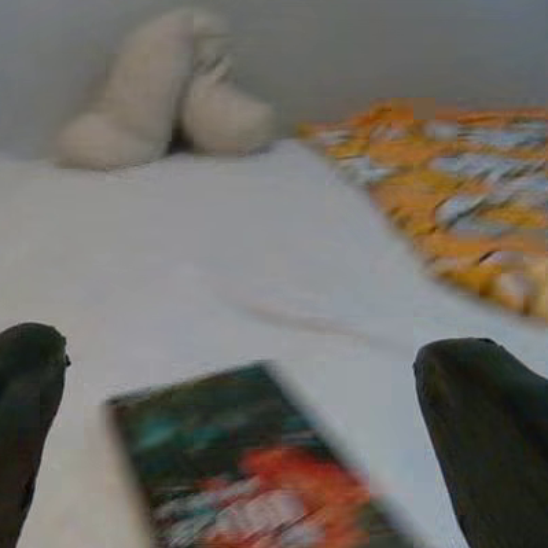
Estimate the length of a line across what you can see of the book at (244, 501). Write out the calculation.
Real size ≈ 13.9 cm
Endpoints: (154, 539), (344, 460)
Size in pixels = √((344 − 154)² + (539 − 460)²) = 206 px
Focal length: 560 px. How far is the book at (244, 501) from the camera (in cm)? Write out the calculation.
Depth = focal length × real size / size in pixels = 560 × 13.9 / 206 = 37.8 cm
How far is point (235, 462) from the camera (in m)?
0.387
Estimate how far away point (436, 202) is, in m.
0.812
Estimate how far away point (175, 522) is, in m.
0.345
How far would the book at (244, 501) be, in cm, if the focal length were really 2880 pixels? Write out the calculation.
Depth = focal length × real size / size in pixels = 2880 × 13.9 / 206 = 194.3 cm
